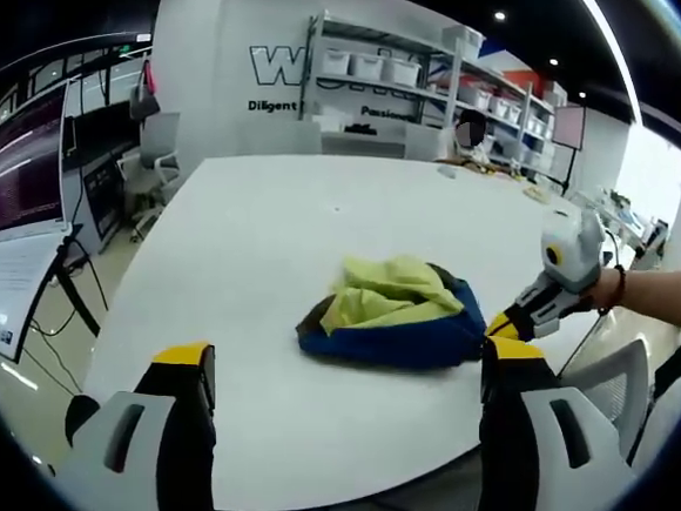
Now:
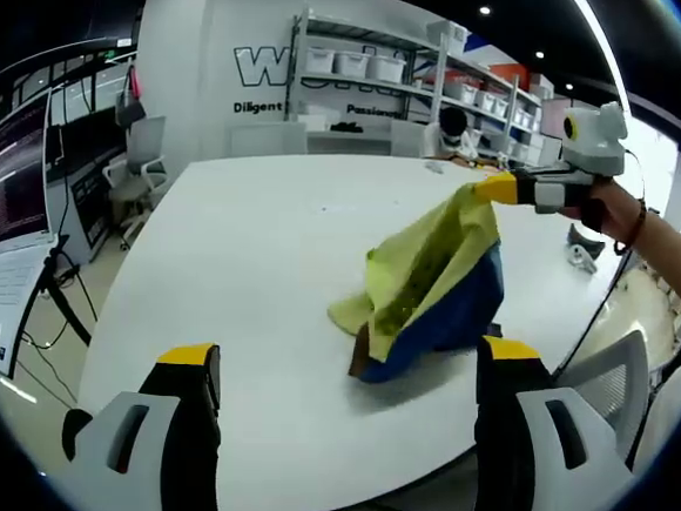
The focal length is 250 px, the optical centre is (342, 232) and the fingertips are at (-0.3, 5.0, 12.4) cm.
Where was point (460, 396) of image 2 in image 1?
[453, 400]
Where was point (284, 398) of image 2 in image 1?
[281, 395]
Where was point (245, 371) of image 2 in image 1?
[242, 367]
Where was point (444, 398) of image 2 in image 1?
[438, 401]
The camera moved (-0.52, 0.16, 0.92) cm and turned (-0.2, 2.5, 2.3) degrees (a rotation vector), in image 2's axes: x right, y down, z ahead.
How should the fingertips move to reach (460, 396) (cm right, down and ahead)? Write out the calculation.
Match in image 1: (453, 400)
Lens distortion: too large to triangulate
Estimated depth ≈ 23.6 cm
Right of the camera ≈ 14.8 cm
Down from the camera ≈ 20.6 cm
From the fingertips = (right, down, depth) - fingertips = (14.8, 20.6, 23.6) - (-0.3, 5.0, 12.4) = (15.1, 15.6, 11.2) cm
If I closed now, would that point be between the fingertips? no
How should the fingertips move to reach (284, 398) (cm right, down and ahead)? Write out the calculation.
Match in image 1: (281, 395)
Lens distortion: too large to triangulate
Estimated depth ≈ 22.8 cm
Right of the camera ≈ -6.4 cm
Down from the camera ≈ 18.6 cm
From the fingertips = (right, down, depth) - fingertips = (-6.4, 18.6, 22.8) - (-0.3, 5.0, 12.4) = (-6.1, 13.6, 10.4) cm
If I closed now, would that point be between the fingertips? no
